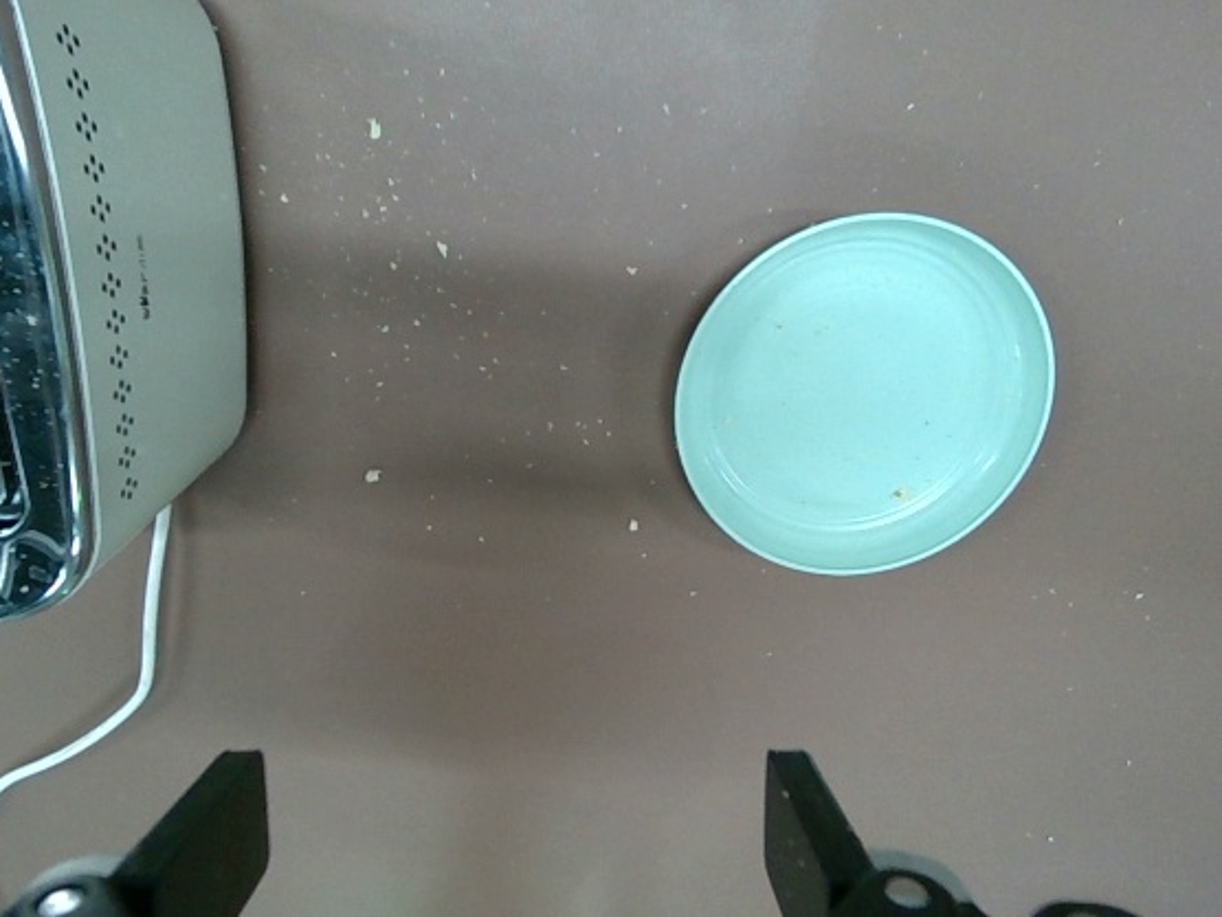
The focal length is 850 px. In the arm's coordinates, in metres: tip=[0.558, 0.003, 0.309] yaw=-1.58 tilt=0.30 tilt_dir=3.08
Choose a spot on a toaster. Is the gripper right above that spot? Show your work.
Toaster: at (53, 322)
Spot straight below the gripper: (559, 340)
Error right in the picture ≈ -0.157 m
Error up in the picture ≈ 0.058 m
Picture right, in the arm's axes = (cos(yaw), sin(yaw)) = (cos(-1.58), sin(-1.58)) = (-0.009, -1.000)
Picture up, in the arm's axes = (-sin(yaw), cos(yaw)) = (1.000, -0.009)
Move = error right · picture right + error up · picture up = -0.157 · (-0.009, -1.000) + 0.058 · (1.000, -0.009) = (0.059, 0.156) m
New position = tip + move = (0.558, 0.003) + (0.059, 0.156) = (0.617, 0.159) m
Length of the move = √(0.059² + 0.156²) = 0.167 m
Lined up (within 0.02 m)? 0.167 ≥ 0.02, so no
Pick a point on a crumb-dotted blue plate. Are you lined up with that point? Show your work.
Crumb-dotted blue plate: at (864, 383)
Spot straight below the gripper: (559, 340)
Error right in the picture ≈ 0.166 m
Error up in the picture ≈ -0.026 m
Picture right, in the arm's axes = (cos(yaw), sin(yaw)) = (cos(-1.58), sin(-1.58)) = (-0.009, -1.000)
Picture up, in the arm's axes = (-sin(yaw), cos(yaw)) = (1.000, -0.009)
Move = error right · picture right + error up · picture up = 0.166 · (-0.009, -1.000) + (-0.026) · (1.000, -0.009) = (-0.027, -0.166) m
New position = tip + move = (0.558, 0.003) + (-0.027, -0.166) = (0.531, -0.163) m
Length of the move = √((-0.027)² + (-0.166)²) = 0.168 m
Lined up (within 0.02 m)? 0.168 ≥ 0.02, so no
